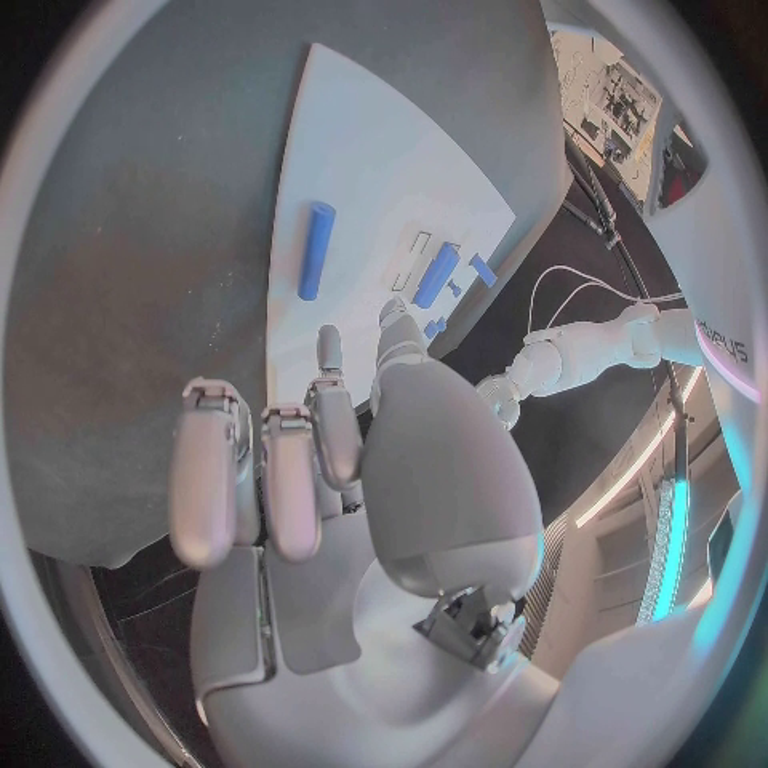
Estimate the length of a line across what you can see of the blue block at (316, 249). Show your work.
Real size ≈ 4.9 cm
Edges: (308, 300), (324, 204)
Size in pixels = √((324 − 308)² + (300 − 204)²) = 97 px
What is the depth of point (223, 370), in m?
0.141
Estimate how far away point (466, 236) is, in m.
0.232
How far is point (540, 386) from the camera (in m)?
0.360
